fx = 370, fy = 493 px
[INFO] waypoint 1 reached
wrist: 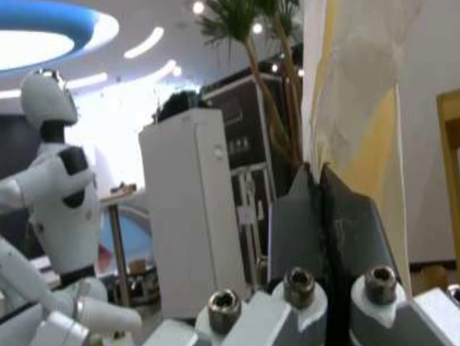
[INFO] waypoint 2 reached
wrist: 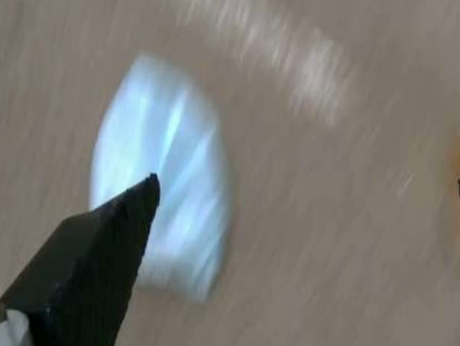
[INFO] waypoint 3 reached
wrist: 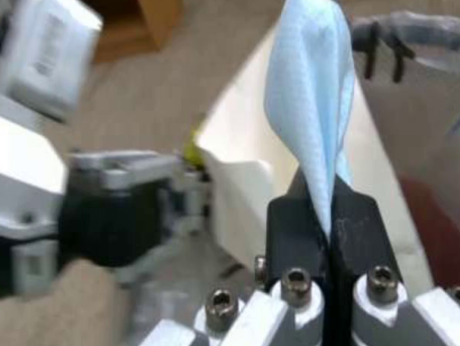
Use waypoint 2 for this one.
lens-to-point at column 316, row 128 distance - 0.30 m
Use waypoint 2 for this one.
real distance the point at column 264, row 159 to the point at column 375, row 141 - 0.10 m
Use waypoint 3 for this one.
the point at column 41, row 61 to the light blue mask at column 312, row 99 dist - 0.13 m
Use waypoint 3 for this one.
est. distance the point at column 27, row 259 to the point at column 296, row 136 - 0.13 m
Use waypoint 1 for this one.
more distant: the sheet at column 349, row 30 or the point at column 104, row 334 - The point at column 104, row 334
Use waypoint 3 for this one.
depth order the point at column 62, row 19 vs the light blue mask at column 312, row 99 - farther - The point at column 62, row 19
